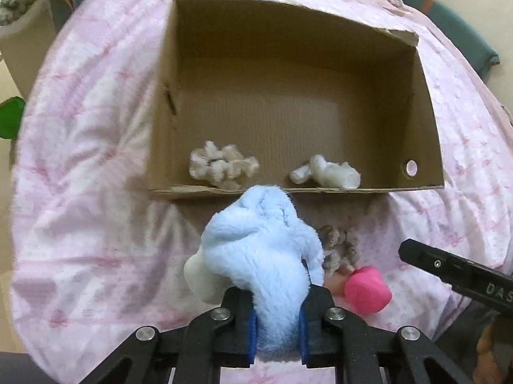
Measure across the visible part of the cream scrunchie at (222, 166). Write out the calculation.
Real size ≈ 6.7 cm
Edges: (190, 154), (253, 176)
Size in pixels = √((253 − 190)² + (176 − 154)²) = 67 px
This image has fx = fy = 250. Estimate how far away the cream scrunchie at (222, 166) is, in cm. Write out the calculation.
Depth = focal length × real size ÷ size in pixels = 250 × 6.7 ÷ 67 = 25.0 cm
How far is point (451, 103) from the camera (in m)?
0.502
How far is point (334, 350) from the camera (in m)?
0.065
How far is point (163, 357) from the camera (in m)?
0.061
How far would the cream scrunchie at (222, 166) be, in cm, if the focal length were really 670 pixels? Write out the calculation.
Depth = focal length × real size ÷ size in pixels = 670 × 6.7 ÷ 67 = 67.0 cm
